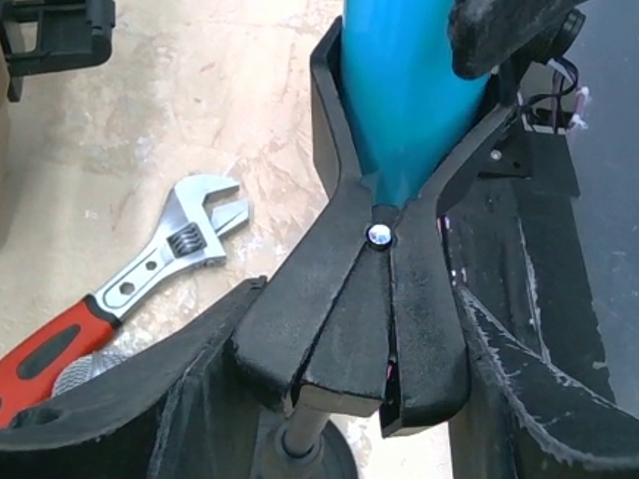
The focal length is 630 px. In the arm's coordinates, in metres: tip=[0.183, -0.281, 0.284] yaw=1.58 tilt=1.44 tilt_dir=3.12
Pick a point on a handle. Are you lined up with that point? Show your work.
Handle: at (12, 388)
Where the gripper would land if lowered vertically: (357, 300)
Gap right in the image: about -0.155 m
Gap up in the image: about 0.044 m, ignoring height (the point only appears below the landing spot because of the viewpoint)
Image right, in the arm's axes = (cos(yaw), sin(yaw)) = (cos(1.58), sin(1.58)) = (-0.009, 1.000)
Image up, in the arm's axes = (-sin(yaw), cos(yaw)) = (-1.000, -0.009)
Move = gap right * image right + gap up * image up = -0.155 * (-0.009, 1.000) + 0.044 * (-1.000, -0.009) = (-0.043, -0.155) m
New position = tip + move = (0.183, -0.281) + (-0.043, -0.155) = (0.140, -0.436) m
Length of the move = sqrt((-0.043)^2 + (-0.155)^2) = 0.161 m
Lined up (within 0.02 m)? 0.161 >= 0.02, so no
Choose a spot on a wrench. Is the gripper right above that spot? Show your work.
Wrench: at (185, 249)
Where the gripper would land if lowered vertically: (357, 300)
Gap right in the image: about -0.078 m
Gap up in the image: about 0.144 m
Image right, in the arm's axes = (cos(yaw), sin(yaw)) = (cos(1.58), sin(1.58)) = (-0.009, 1.000)
Image up, in the arm's axes = (-sin(yaw), cos(yaw)) = (-1.000, -0.009)
Move = gap right * image right + gap up * image up = -0.078 * (-0.009, 1.000) + 0.144 * (-1.000, -0.009) = (-0.143, -0.079) m
New position = tip + move = (0.183, -0.281) + (-0.143, -0.079) = (0.040, -0.360) m
Length of the move = sqrt((-0.143)^2 + (-0.079)^2) = 0.163 m
Lined up (within 0.02 m)? 0.163 >= 0.02, so no
